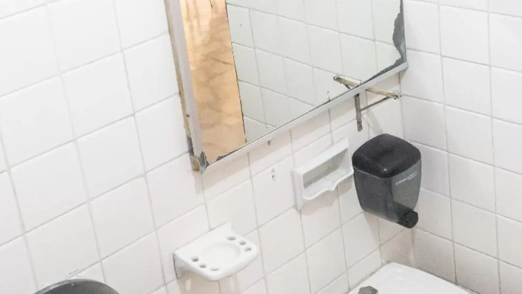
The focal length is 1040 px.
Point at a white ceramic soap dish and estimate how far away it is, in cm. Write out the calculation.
Position in the image: (216, 254)
Edges: (173, 262), (258, 248)
Span in pixels = sqrt((258 - 173)^2 + (262 - 248)^2) = 86 px
Real span: about 13.6 cm
Depth = focal length * real span / span in pixels = 1040 * 13.6 / 86 = 164.5 cm
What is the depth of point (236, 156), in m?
1.705
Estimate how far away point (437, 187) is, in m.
2.003
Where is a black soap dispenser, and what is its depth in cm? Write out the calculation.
Position in the image: (388, 178)
Edges: (378, 136), (402, 226)
Span in pixels = sqrt((402 - 378)^2 + (226 - 136)^2) = 93 px
Real span: about 17.1 cm
Depth = focal length * real span / span in pixels = 1040 * 17.1 / 93 = 191.2 cm
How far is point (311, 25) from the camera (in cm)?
181.2
